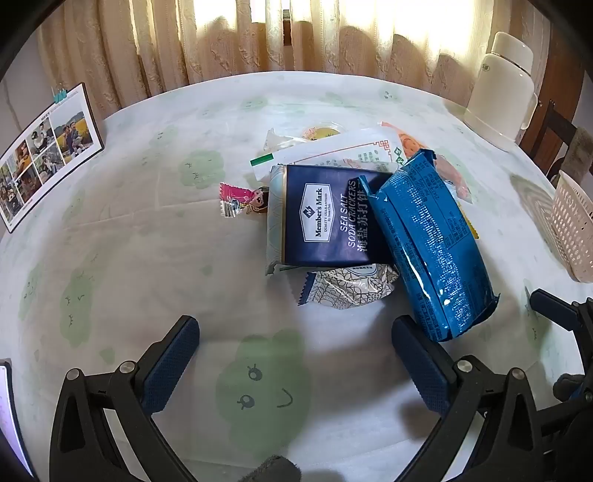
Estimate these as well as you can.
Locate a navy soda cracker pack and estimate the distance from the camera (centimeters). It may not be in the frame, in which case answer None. column 322, row 219, 11.5 centimeters
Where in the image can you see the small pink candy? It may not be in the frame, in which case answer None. column 237, row 200
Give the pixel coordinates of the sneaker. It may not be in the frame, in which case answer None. None
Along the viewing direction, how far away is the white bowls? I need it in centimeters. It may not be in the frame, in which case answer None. None
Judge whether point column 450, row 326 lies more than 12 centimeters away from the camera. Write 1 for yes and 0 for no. 0
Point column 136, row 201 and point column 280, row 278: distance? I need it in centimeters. 15.7 centimeters
